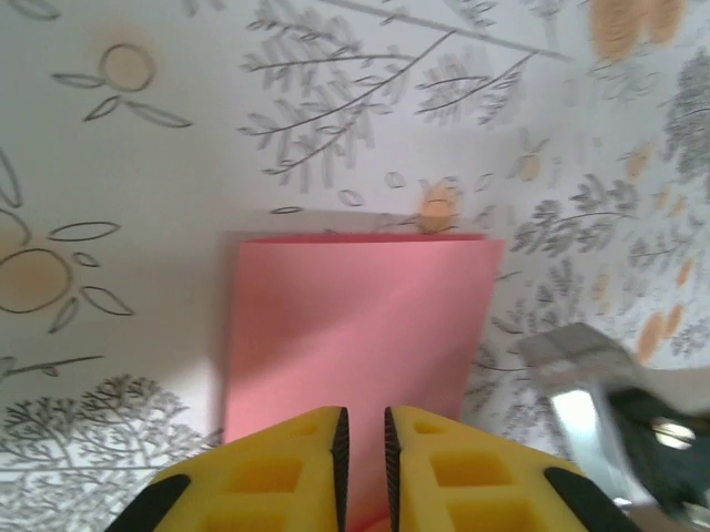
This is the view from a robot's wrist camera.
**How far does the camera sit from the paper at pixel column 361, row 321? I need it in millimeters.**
127 mm

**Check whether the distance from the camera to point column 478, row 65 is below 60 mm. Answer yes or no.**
no

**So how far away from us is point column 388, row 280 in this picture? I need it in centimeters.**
12.9 cm

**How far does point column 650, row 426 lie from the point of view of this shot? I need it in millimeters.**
98 mm

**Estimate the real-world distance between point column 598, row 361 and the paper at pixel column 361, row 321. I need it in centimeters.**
6.3 cm

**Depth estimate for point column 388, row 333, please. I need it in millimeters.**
136 mm

